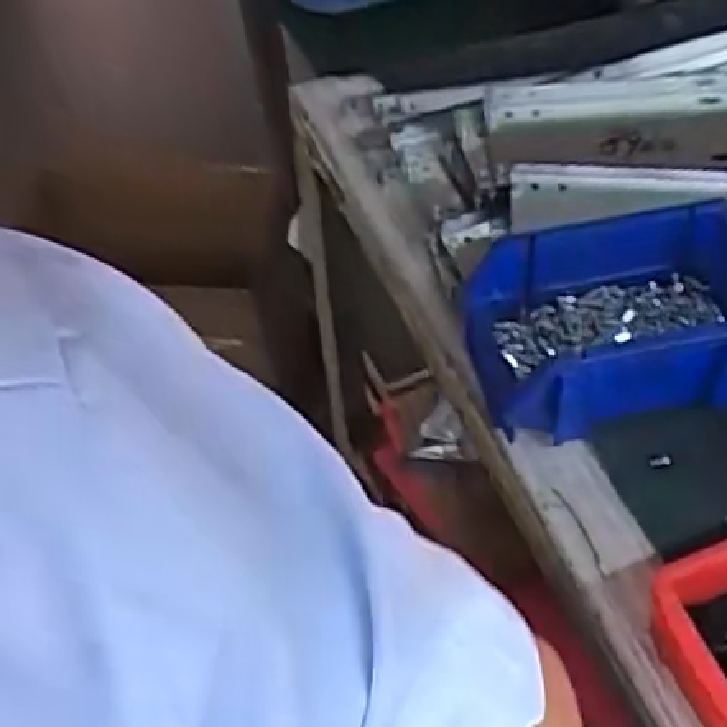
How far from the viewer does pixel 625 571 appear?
0.493 meters

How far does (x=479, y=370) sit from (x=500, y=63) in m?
0.294

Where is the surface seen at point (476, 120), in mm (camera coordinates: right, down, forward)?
(75, -149, 665)

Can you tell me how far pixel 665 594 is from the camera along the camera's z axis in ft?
1.383

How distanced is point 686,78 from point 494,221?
163 mm

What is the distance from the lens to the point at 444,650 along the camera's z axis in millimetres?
279

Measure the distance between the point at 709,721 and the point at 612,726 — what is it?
1.144 ft

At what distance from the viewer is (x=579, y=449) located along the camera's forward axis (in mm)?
539

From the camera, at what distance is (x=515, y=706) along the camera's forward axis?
291 millimetres

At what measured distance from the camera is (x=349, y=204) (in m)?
0.706

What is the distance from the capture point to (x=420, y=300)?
2.010 ft

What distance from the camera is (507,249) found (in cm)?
56.7

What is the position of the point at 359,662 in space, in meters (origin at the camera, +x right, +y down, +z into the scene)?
(-0.001, 0.077, 0.248)

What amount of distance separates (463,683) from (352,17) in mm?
812

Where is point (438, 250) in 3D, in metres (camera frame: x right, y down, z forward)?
(0.050, -0.068, 0.646)

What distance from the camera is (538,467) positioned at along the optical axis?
0.543 metres
